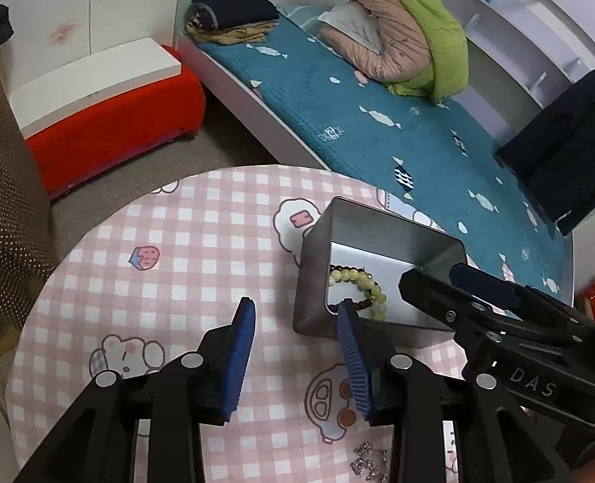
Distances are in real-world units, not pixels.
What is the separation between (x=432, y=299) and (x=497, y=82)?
1.669 meters

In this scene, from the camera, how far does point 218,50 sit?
2.807ft

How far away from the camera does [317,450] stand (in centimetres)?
18.7

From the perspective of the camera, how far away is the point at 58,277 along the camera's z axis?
0.590 feet

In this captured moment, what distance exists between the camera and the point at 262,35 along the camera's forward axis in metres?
0.944

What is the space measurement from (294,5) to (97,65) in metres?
1.007

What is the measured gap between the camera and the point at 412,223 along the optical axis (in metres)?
0.236

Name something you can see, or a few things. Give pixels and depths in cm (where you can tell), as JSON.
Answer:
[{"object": "tin", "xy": [314, 298], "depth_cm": 19.6}, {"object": "green bracelet", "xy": [359, 284]}]

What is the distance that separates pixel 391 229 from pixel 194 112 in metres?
1.021

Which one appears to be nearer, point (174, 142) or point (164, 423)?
point (164, 423)

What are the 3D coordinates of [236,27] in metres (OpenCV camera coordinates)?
(-0.227, -0.794, 0.853)

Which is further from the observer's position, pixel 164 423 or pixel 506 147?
pixel 506 147

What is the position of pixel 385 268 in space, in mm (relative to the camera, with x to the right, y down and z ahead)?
(88, 28, 285)

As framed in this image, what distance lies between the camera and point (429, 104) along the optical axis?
1.175 meters

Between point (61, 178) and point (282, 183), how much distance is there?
0.905m

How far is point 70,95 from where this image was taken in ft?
2.025

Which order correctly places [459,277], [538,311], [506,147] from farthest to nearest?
[506,147]
[459,277]
[538,311]

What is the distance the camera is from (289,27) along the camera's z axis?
3.653ft
